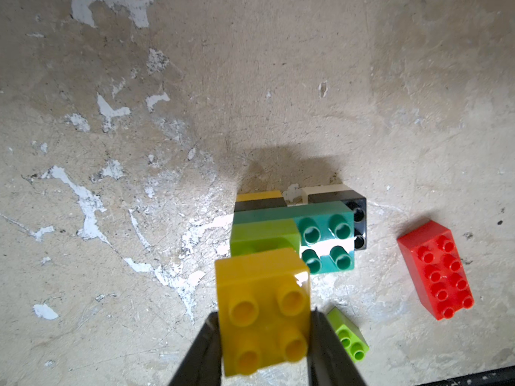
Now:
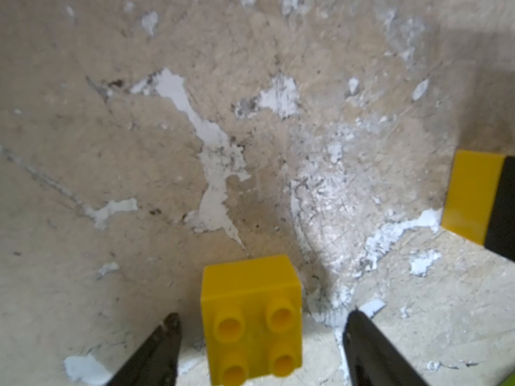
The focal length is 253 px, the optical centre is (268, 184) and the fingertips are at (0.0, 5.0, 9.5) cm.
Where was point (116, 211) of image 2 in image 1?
[44, 232]
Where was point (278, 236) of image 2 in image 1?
[129, 238]
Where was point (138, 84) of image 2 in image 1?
[44, 174]
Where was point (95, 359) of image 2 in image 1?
[48, 306]
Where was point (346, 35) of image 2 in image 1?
[140, 135]
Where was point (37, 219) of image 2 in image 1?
[11, 238]
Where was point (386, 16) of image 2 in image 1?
[160, 122]
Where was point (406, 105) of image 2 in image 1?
[185, 162]
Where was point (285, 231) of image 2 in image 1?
[132, 235]
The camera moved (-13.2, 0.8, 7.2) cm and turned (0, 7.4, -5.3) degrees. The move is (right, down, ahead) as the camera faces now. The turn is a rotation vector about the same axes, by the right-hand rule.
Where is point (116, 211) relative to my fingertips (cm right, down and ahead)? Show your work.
Same point in image 1: (44, 232)
Lens distortion: small
Corrected for the turn = (44, 232) rotated by (0, -7.4, 5.3) degrees = (-26, 213)
Parallax in x = -26 - 116 = -142 px
Pixels from centre = -26 - 268 = -294 px
Depth = (focal length * move right - pixels from centre * move ahead) / parallax = (253 * (-13.2) - (-294) * 7.2) / (-142) = (-3339.6 - (-2116.8)) / (-142) = -1222.8 / (-142) = 8.6 cm
Right of the camera = (x - centre x) * depth / focal length = (116 - 268) * 8.6 / 253 = -5.2 cm
Down from the camera = (y - centre y) * depth / focal length = (211 - 184) * 8.6 / 253 = 0.9 cm
From the fingertips = (right, down, depth) - fingertips = (-5.2, 0.9, 8.6) - (0.0, 5.0, 9.5) = (-5.2, -4.1, -0.9) cm
Is that point where the fingertips would close? no
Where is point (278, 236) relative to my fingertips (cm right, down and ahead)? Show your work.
Same point in image 1: (129, 238)
Lens distortion: small
Corrected for the turn = (129, 238) rotated by (0, -7.4, 5.3) degrees = (78, 227)
Parallax in x = 78 - 278 = -200 px
Pixels from centre = 78 - 268 = -190 px
Depth = (focal length * move right - pixels from centre * move ahead) / parallax = (253 * (-13.2) - (-190) * 7.2) / (-200) = (-3339.6 - (-1368)) / (-200) = -1971.6 / (-200) = 9.9 cm
Right of the camera = (x - centre x) * depth / focal length = (278 - 268) * 9.9 / 253 = 0.4 cm
Down from the camera = (y - centre y) * depth / focal length = (236 - 184) * 9.9 / 253 = 2.0 cm
From the fingertips = (right, down, depth) - fingertips = (0.4, 2.0, 9.9) - (0.0, 5.0, 9.5) = (0.4, -3.0, 0.4) cm
Is that point where the fingertips would close? no
